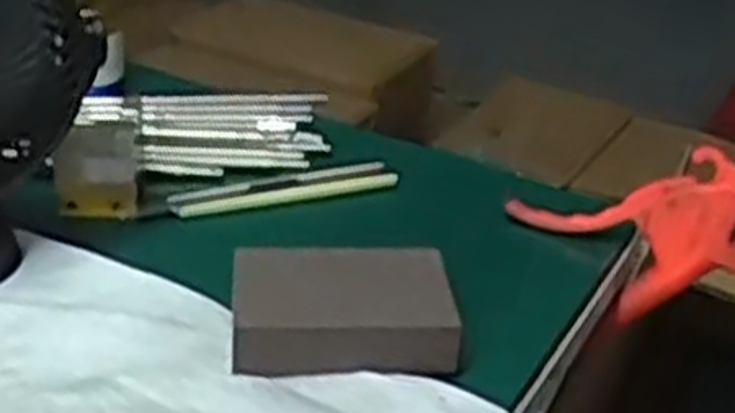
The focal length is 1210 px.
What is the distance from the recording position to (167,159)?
69.5cm

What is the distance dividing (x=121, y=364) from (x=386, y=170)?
0.224 metres

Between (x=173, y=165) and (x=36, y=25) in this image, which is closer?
(x=36, y=25)

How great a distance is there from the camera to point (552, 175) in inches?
58.54

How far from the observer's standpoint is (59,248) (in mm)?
606

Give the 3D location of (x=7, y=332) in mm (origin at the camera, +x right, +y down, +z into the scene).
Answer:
(-160, 56, 540)

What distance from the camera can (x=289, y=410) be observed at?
506mm

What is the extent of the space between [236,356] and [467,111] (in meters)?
1.119

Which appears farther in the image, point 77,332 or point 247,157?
point 247,157

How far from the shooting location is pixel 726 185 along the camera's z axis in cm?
57.9

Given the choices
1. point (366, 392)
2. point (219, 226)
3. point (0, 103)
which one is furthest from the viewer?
point (219, 226)

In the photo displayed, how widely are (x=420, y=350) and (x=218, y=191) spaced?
0.194 meters

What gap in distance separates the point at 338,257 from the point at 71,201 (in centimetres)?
16.5

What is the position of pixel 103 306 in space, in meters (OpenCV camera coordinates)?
(-0.121, 0.046, 0.558)

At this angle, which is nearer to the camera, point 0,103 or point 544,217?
point 0,103

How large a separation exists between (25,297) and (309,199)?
16.7cm

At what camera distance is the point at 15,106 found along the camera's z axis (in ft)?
1.867

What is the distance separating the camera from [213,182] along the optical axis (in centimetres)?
68.4

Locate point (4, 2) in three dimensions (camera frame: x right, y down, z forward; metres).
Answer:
(-0.165, -0.092, 0.545)

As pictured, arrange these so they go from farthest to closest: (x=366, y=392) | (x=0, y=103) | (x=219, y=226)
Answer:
1. (x=219, y=226)
2. (x=0, y=103)
3. (x=366, y=392)

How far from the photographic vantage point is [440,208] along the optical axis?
0.686m

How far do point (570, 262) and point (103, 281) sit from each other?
0.244 meters

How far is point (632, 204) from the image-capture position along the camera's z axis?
0.610 metres
